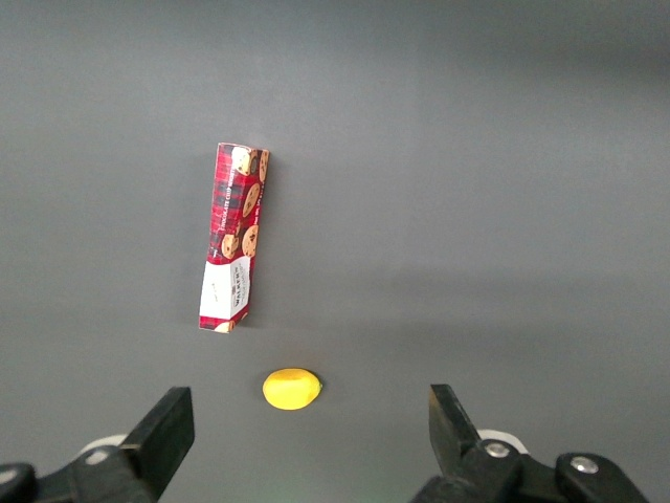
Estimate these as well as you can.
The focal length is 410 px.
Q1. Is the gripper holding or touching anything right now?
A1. No, the gripper is open and isn't holding or touching anything.

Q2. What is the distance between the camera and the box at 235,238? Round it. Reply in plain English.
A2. In camera coordinates, the box at 235,238 has a depth of 50 cm.

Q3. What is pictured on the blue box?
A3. The box is red, and it shows cookies.

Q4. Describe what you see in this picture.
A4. A red box with cookies pictured on it and a yellow lemon-shaped object lie on a plain grey surface, with black gripper fingers at the bottom edge.

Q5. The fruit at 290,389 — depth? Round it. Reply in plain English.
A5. In camera coordinates, the fruit at 290,389 has a depth of 57 cm.

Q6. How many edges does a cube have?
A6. Twelve edges.

